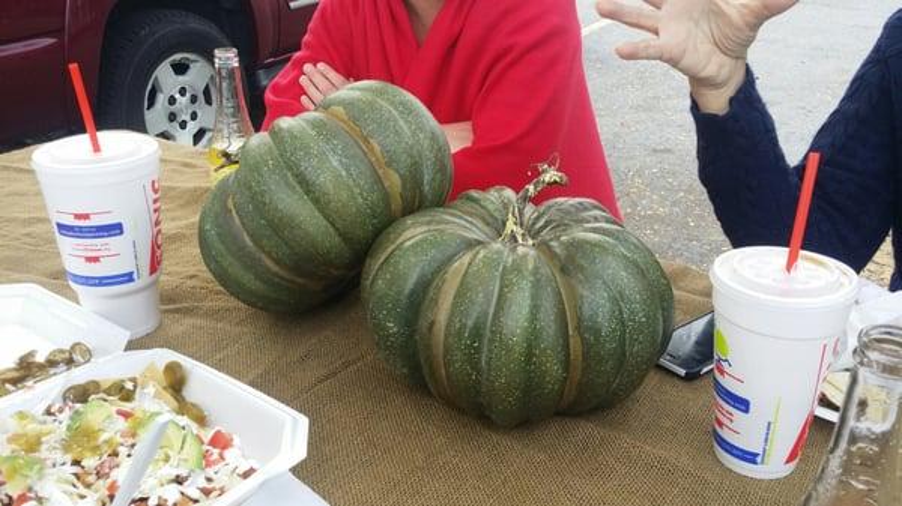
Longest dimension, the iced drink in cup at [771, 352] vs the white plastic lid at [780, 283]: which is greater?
iced drink in cup

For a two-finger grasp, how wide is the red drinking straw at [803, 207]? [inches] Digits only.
0.3

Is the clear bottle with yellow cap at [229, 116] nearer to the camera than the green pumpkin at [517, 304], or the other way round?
green pumpkin

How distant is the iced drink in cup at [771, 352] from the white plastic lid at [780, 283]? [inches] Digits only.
1.9

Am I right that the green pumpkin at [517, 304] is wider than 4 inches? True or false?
True

